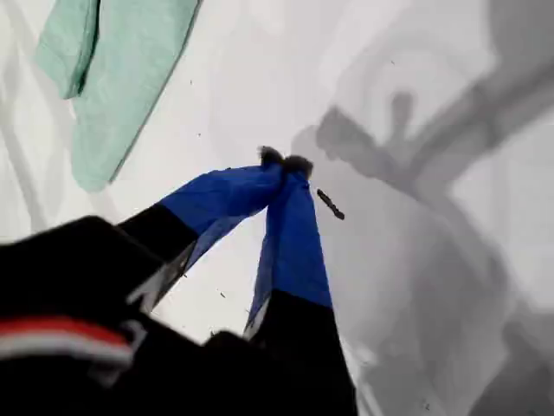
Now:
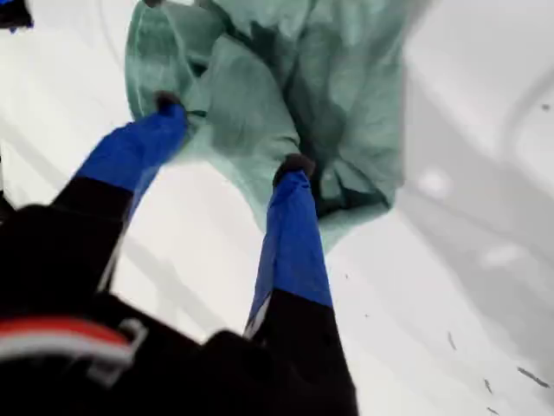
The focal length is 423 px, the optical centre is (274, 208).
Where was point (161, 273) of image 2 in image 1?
[37, 96]
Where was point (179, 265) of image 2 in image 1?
[49, 85]
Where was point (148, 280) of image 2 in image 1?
[28, 106]
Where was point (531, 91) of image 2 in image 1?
out of view
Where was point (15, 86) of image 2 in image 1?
out of view
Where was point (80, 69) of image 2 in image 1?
out of view
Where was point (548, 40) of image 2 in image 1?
out of view
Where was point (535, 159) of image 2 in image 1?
out of view
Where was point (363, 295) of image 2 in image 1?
[189, 120]
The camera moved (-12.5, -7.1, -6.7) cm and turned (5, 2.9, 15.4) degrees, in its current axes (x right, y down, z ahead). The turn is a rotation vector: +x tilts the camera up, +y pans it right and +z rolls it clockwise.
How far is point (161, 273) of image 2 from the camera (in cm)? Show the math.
In image 1: (37, 96)
Lens distortion: small
Without the rotation = (37, 96) rotated by (-5, -2.9, -15.4) degrees = (-6, 202)
Disparity in x = -6 - 161 = -167 px
Pixels from centre = -6 - 274 = -280 px
Depth = (focal length × move right - pixels from centre × move ahead) / disparity = (423 × (-12.5) - (-280) × (-6.7)) / (-167) = (-5287.5 - 1876) / (-167) = -7163.5 / (-167) = 42.9 cm
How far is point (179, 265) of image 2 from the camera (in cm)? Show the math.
In image 1: (49, 85)
Lens distortion: small
Without the rotation = (49, 85) rotated by (-5, -2.9, -15.4) degrees = (4, 188)
Disparity in x = 4 - 179 = -175 px
Pixels from centre = 4 - 274 = -270 px
Depth = (focal length × move right - pixels from centre × move ahead) / disparity = (423 × (-12.5) - (-270) × (-6.7)) / (-175) = (-5287.5 - 1809) / (-175) = -7096.5 / (-175) = 40.6 cm
